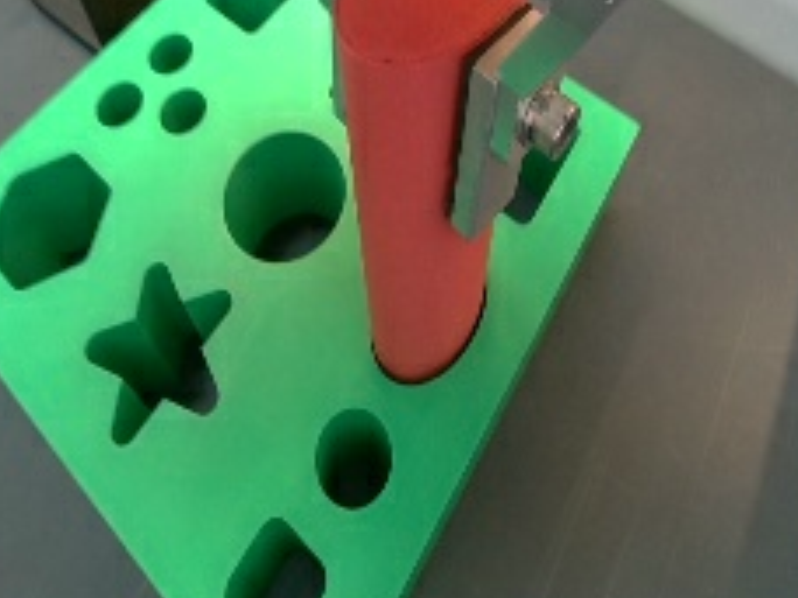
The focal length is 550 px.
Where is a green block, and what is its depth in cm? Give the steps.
Location: (131, 267)
Edge pixels: (11, 141), (486, 438)
Apparent size = sqrt((486 - 11)**2 + (438 - 141)**2) = 560 px
Real size ~ 23.0 cm
Depth = focal length * real size / apparent size = 550 * 23.0 / 560 = 22.6 cm
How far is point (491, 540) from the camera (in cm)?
22.2
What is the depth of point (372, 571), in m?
0.173
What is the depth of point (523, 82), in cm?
10.5
